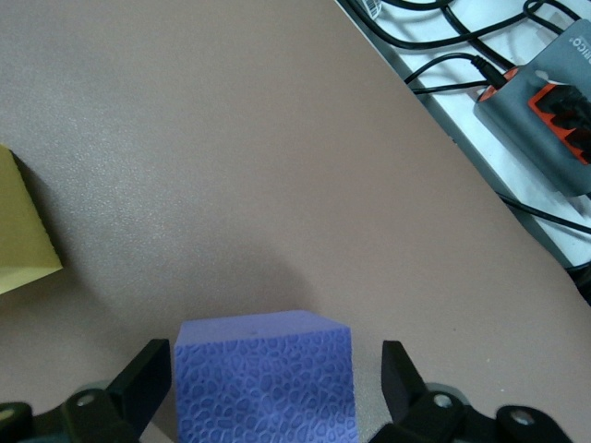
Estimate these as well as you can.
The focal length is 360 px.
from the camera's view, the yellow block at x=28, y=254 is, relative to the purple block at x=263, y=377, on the left.
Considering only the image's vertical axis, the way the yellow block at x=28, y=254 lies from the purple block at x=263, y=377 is up.
